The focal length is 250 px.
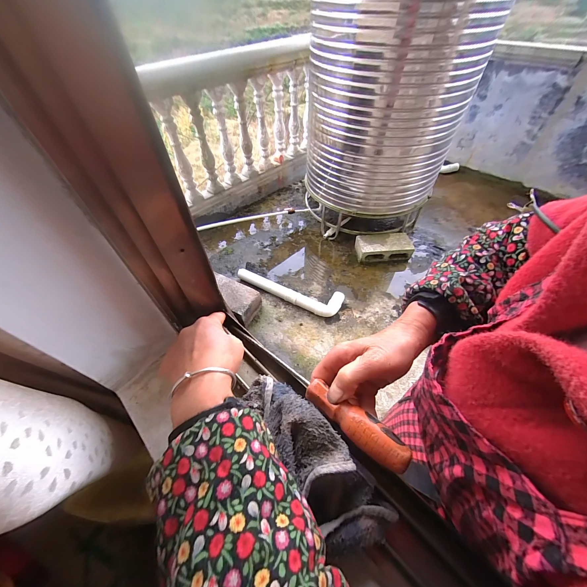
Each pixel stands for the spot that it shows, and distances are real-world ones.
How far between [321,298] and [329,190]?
2.560ft

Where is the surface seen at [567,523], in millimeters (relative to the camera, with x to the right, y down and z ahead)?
(131, 110, 119)

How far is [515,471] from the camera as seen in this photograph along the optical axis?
0.462ft

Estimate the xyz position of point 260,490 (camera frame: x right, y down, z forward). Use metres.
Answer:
(-0.020, 0.124, 0.157)

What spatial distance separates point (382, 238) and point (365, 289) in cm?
43.7

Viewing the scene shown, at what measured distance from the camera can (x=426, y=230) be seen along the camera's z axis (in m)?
2.10

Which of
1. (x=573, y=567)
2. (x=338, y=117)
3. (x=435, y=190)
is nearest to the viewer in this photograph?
(x=573, y=567)

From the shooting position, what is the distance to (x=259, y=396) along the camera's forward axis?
0.927ft

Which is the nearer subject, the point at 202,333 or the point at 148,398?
the point at 202,333

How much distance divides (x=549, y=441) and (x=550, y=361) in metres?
0.05

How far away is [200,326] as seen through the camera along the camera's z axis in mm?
272

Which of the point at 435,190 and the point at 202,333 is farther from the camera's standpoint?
the point at 435,190

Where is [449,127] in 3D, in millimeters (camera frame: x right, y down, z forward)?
(866, -918, 1380)

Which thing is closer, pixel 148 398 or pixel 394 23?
pixel 148 398

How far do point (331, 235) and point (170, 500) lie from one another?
200.6cm

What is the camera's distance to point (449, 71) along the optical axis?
3.794 ft

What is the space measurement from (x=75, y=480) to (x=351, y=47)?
1.59 metres

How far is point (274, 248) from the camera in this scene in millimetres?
1994

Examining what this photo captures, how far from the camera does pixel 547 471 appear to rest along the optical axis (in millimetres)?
128

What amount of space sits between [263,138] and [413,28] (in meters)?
1.27

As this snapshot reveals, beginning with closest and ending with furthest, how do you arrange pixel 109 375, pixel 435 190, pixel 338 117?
1. pixel 109 375
2. pixel 338 117
3. pixel 435 190

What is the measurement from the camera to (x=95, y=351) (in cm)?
27.1

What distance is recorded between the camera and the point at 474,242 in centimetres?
32.3
